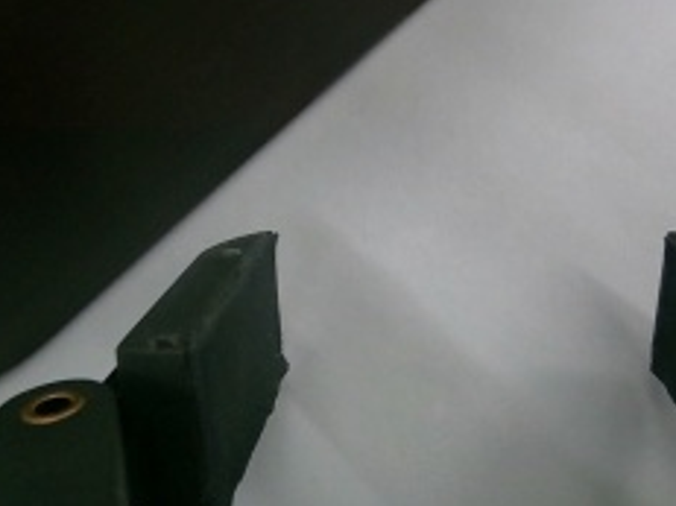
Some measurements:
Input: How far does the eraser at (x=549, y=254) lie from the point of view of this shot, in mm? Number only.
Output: No eraser in this image
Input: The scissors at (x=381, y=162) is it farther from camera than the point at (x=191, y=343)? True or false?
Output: No scissors in view
